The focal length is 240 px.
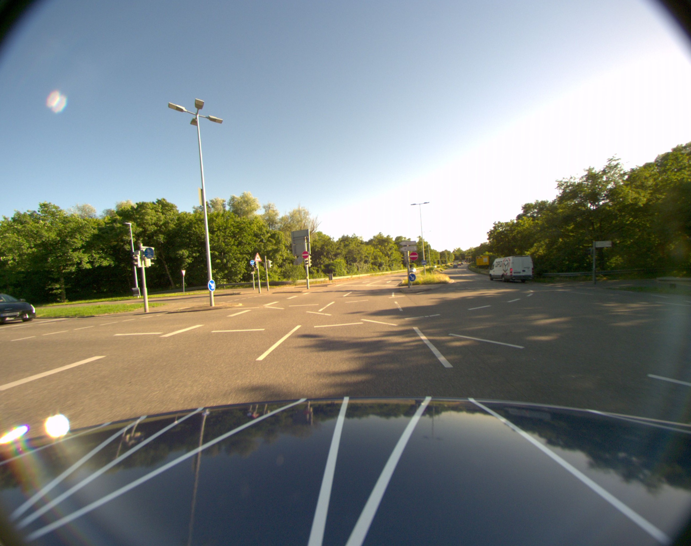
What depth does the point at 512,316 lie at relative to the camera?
815 centimetres

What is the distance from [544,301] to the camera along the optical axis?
11.0 metres

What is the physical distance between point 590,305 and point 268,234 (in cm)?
4330

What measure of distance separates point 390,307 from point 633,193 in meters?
23.7

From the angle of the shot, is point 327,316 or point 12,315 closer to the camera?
point 327,316

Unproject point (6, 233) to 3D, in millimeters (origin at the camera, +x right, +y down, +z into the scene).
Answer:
(-41377, -5146, 29507)

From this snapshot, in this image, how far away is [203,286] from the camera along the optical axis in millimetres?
33645

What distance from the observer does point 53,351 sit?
618 cm

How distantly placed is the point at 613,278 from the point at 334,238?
153ft

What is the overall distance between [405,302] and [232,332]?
846cm

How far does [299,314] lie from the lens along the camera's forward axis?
10251 millimetres

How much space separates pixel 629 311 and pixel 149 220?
4115 cm

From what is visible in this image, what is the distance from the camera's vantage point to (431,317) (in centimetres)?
869

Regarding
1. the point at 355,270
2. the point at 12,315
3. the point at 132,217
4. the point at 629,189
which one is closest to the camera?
the point at 12,315

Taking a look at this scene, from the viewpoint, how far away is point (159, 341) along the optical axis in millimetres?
6697

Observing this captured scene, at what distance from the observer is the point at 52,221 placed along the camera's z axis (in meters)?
26.6

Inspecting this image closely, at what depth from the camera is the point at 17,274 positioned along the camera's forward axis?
30.5 metres

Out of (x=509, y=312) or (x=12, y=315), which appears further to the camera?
(x=12, y=315)

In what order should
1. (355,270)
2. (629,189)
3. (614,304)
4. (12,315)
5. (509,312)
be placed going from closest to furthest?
1. (509,312)
2. (614,304)
3. (12,315)
4. (629,189)
5. (355,270)

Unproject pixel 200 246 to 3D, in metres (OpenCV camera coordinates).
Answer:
(-20.59, -4.12, 34.08)

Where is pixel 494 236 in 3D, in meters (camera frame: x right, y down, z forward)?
(25.26, -6.77, 41.46)

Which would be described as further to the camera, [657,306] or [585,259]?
[585,259]

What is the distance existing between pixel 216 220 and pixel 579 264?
42009mm
